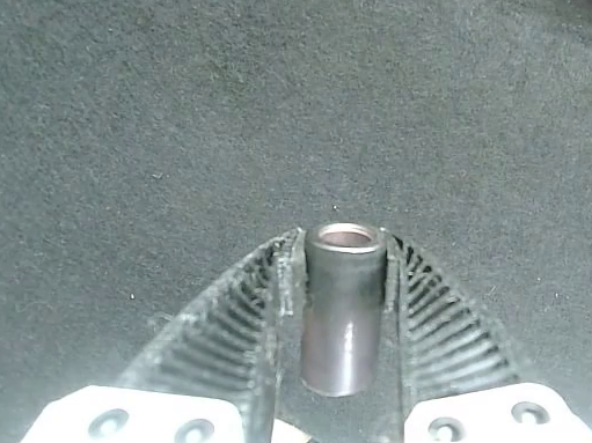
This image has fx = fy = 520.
Operator: Does the sleeve surpass 3 cm in width? Reply YES or NO.
Robot: NO.
Operator: how far away is the sleeve from the camera in this shot
Use a full sentence.
Robot: As far as I can tell, the sleeve is 12.1 cm from the camera.
Operator: wondering how long the sleeve is
Tell me briefly.
Robot: Physically, the sleeve is about 4.1 cm in length.
